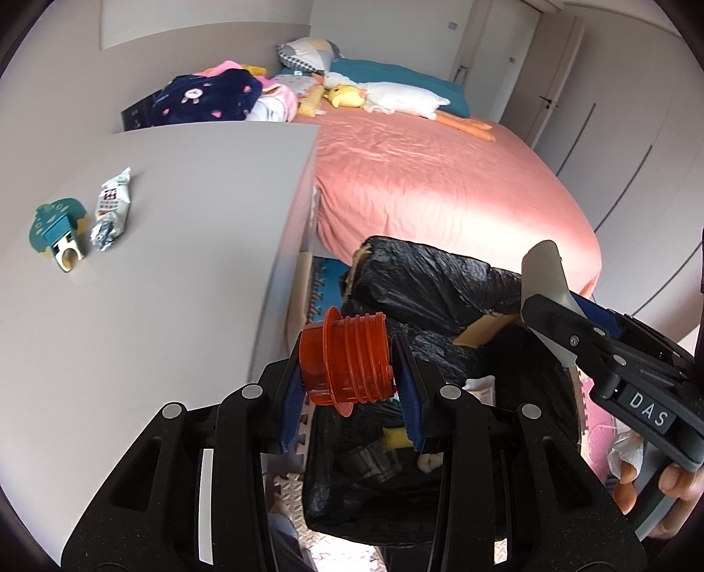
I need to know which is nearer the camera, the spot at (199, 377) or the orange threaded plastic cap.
orange threaded plastic cap
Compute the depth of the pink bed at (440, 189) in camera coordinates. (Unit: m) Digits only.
0.893
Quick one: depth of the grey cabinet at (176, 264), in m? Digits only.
0.201
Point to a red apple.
No red apple in this image
